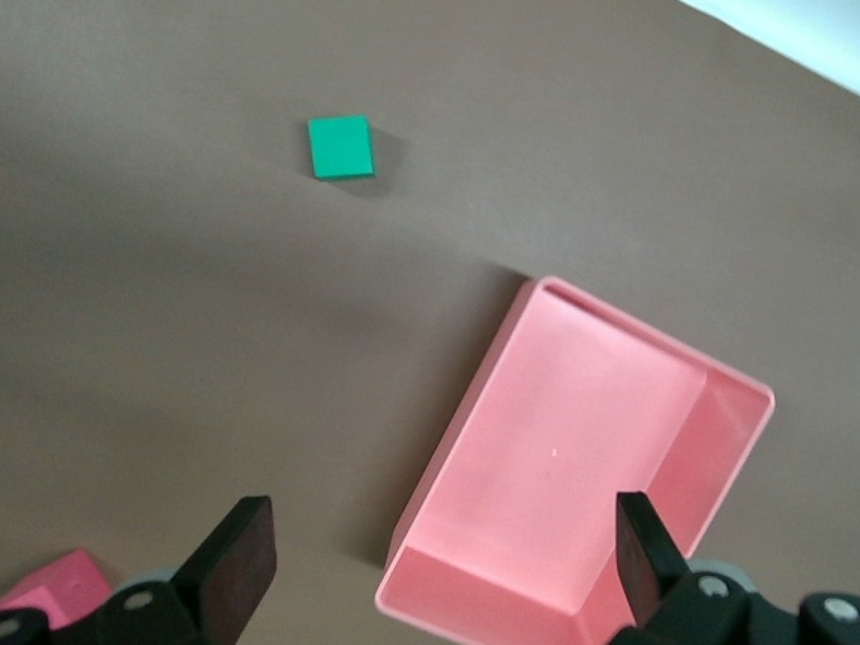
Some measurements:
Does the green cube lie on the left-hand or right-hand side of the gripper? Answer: Left.
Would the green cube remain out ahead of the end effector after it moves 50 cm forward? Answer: No.
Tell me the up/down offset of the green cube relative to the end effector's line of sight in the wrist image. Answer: 14.3 cm up.
